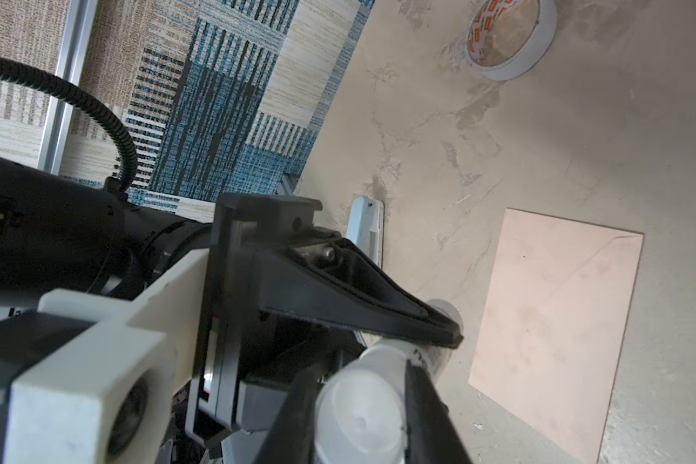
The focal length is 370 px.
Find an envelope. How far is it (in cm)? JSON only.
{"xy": [545, 364], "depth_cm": 29.8}
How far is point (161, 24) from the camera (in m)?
0.58
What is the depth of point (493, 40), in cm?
40.4
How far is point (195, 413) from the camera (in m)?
0.15
